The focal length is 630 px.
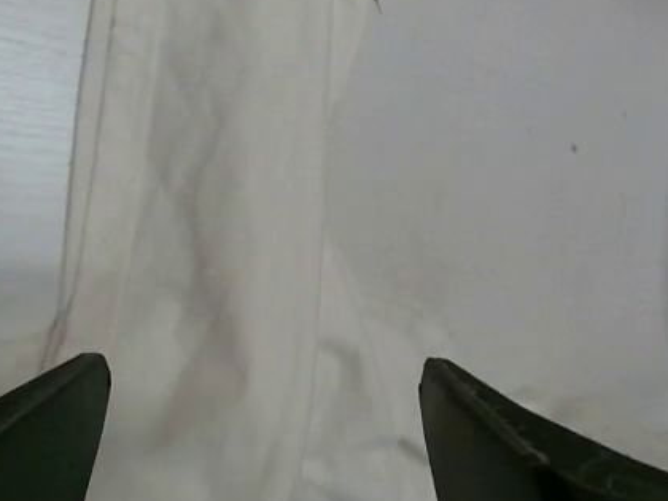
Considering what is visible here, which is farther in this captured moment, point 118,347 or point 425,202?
point 425,202

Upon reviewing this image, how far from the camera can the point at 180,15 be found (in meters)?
0.289

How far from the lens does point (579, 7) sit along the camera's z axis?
477 mm

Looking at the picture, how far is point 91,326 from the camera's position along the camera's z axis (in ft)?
0.876

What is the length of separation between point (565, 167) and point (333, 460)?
0.276m

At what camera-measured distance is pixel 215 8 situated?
0.300 m

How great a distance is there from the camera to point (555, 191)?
0.470m

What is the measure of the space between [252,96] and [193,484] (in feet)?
0.640

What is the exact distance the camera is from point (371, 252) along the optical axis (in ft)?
1.197

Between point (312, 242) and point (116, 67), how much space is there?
0.131 metres

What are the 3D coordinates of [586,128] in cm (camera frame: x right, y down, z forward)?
(18.7, -9.0, 48.8)

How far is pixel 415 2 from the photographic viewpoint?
14.89 inches

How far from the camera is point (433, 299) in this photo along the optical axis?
1.304 ft

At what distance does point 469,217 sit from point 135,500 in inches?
10.43

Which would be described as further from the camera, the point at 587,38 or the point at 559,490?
the point at 587,38

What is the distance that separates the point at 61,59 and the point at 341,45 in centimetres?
15.0

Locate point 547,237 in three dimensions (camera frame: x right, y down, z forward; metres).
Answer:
(0.154, -0.008, 0.468)

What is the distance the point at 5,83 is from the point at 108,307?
0.331 ft

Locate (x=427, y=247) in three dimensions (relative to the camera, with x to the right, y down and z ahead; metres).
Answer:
(0.057, -0.001, 0.392)

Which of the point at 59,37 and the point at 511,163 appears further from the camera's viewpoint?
the point at 511,163

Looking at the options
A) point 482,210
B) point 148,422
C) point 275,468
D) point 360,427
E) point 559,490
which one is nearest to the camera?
point 559,490

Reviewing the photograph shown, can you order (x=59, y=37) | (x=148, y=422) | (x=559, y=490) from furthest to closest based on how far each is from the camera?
(x=148, y=422)
(x=59, y=37)
(x=559, y=490)

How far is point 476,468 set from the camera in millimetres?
104
